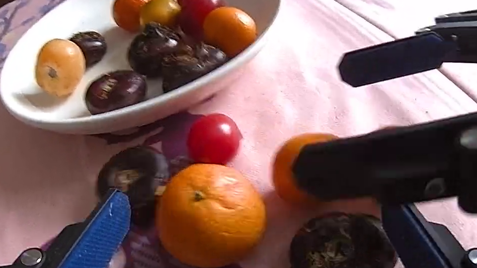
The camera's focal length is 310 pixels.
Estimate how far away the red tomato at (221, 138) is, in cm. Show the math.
True size ≈ 2.8 cm
Edges: (188, 136), (240, 140)
Apparent size = √((240 − 188)² + (140 − 136)²) = 52 px
Distance = focal length × true size / apparent size = 310 × 2.8 / 52 = 16.7 cm
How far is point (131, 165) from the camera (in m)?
0.148
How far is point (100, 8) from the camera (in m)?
0.304
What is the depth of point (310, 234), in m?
0.119
